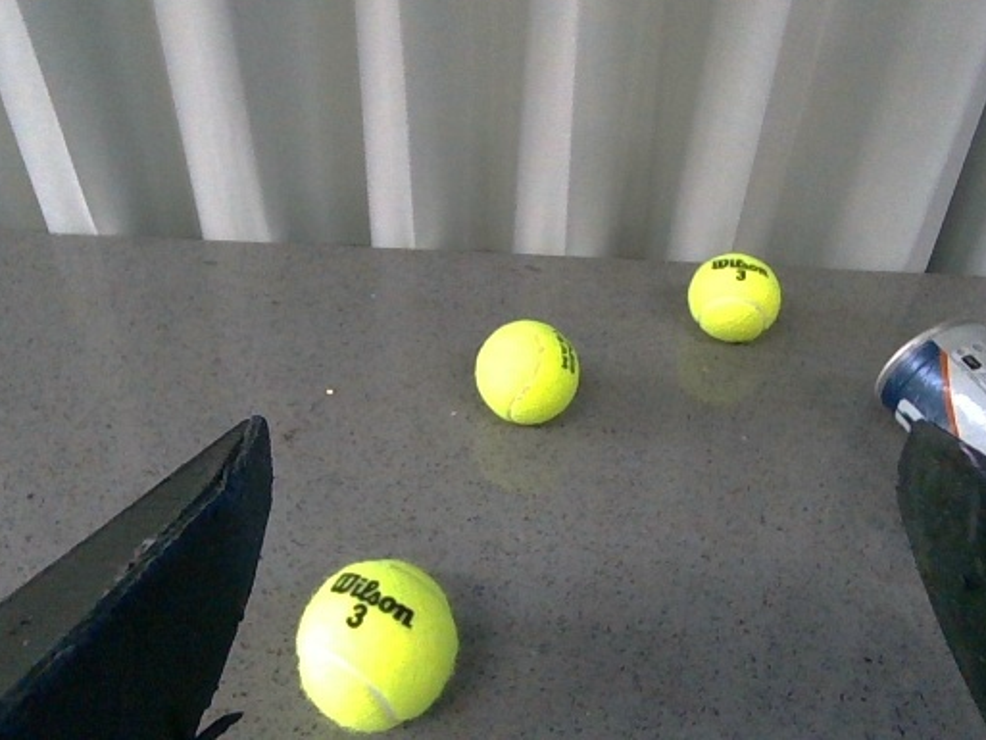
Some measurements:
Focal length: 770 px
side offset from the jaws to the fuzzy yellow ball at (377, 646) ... left by 60 mm
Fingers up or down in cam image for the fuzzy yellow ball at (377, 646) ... down
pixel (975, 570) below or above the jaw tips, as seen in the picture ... below
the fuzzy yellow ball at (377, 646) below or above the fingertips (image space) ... below
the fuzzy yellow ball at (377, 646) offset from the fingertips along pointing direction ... 113 mm
